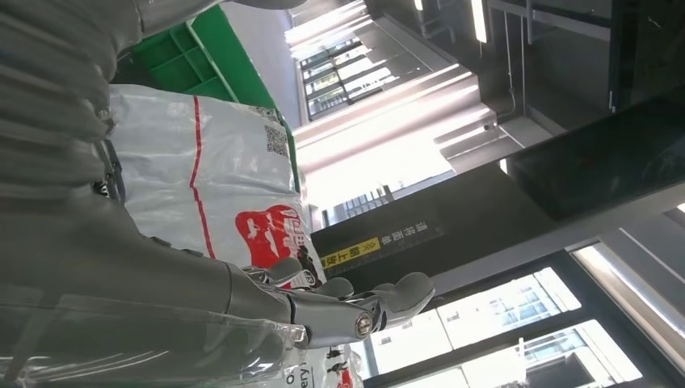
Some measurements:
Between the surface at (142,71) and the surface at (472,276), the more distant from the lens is the surface at (142,71).
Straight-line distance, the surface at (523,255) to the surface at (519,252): 0.8 cm.
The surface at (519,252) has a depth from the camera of 40.0 cm.
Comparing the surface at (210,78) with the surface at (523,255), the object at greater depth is the surface at (210,78).
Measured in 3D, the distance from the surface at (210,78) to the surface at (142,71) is 10.0 cm.
